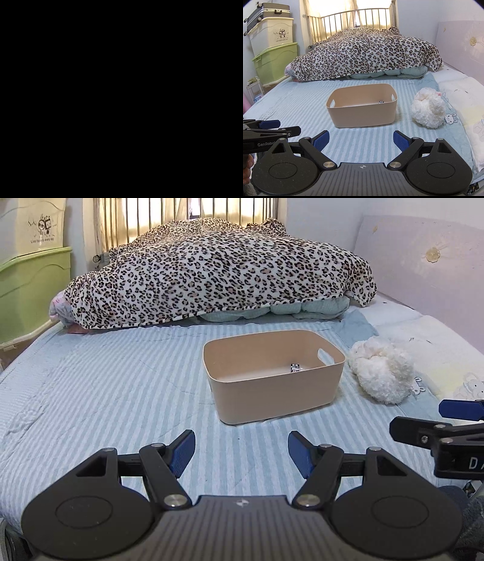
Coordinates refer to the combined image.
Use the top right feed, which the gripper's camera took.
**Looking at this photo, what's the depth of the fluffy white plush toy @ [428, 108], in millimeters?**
414 mm

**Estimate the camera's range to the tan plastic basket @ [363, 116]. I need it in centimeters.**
44.3 cm

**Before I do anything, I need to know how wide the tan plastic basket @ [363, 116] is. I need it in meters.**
0.274 m

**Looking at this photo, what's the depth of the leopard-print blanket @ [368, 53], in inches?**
32.4 in

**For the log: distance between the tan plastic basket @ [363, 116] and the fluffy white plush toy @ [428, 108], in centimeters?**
27.4 cm

